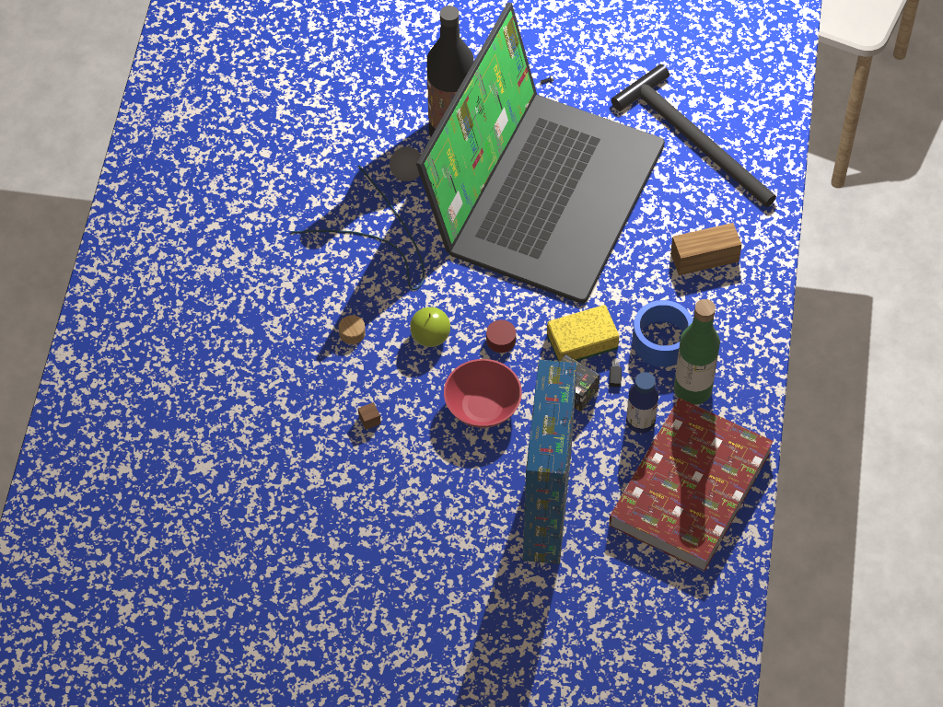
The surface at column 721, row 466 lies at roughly 11.6 ft from the camera.
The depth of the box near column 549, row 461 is 10.7 ft.
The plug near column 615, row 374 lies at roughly 12.0 ft from the camera.
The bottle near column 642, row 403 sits 11.6 ft from the camera.
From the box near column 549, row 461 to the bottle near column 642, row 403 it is 1.0 ft.
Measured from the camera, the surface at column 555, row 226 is 12.5 ft away.
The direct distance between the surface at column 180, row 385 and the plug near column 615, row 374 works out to 2.2 ft.
